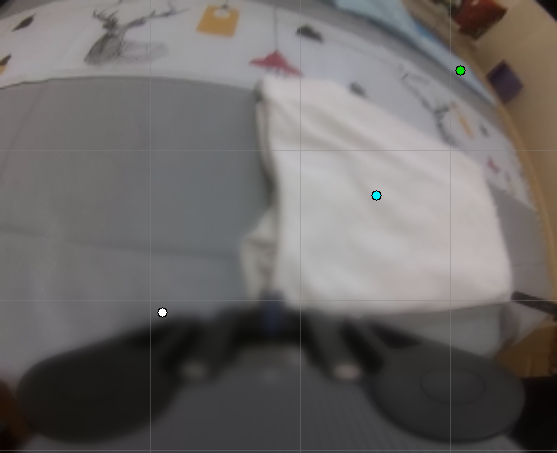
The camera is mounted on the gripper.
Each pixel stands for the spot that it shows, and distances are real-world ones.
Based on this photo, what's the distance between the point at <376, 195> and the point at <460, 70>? 93.2cm
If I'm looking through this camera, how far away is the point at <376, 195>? 27.3cm
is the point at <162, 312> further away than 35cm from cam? No
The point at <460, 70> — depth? 65.2cm
